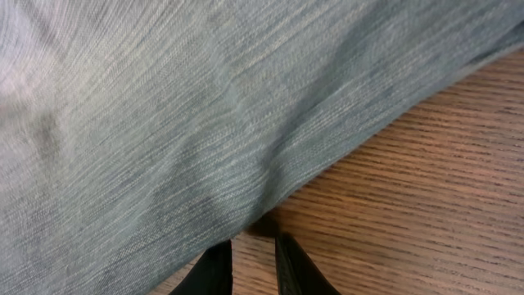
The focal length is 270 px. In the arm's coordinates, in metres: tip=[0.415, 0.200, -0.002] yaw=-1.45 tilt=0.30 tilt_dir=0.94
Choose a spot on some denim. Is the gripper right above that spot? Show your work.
Denim: pixel (164, 106)
Where the gripper would land: (263, 232)
Error right in the image ≈ -0.044 m
Error up in the image ≈ 0.047 m
Image right, in the arm's axes = (cos(yaw), sin(yaw)) = (cos(-1.45), sin(-1.45)) = (0.121, -0.993)
Image up, in the arm's axes = (-sin(yaw), cos(yaw)) = (0.993, 0.121)
Move = error right * image right + error up * image up = -0.044 * (0.121, -0.993) + 0.047 * (0.993, 0.121) = (0.041, 0.049) m
Target = tip + move = (0.415, 0.200) + (0.041, 0.049) = (0.456, 0.249) m
Length of the move = sqrt(0.041^2 + 0.049^2) = 0.064 m
Lined up (within 0.02 m)? 0.064 >= 0.02, so no
